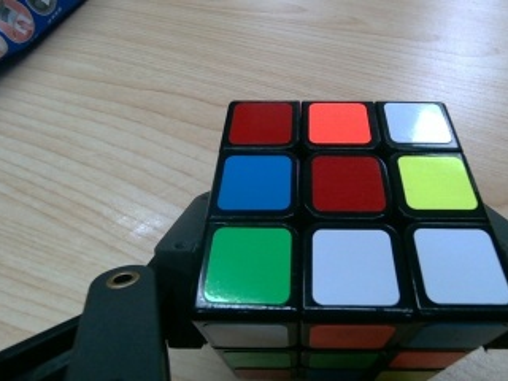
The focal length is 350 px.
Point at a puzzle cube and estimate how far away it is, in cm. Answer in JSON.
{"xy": [342, 210], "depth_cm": 7.1}
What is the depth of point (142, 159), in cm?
14.9
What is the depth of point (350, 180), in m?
0.07
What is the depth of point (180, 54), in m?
0.19
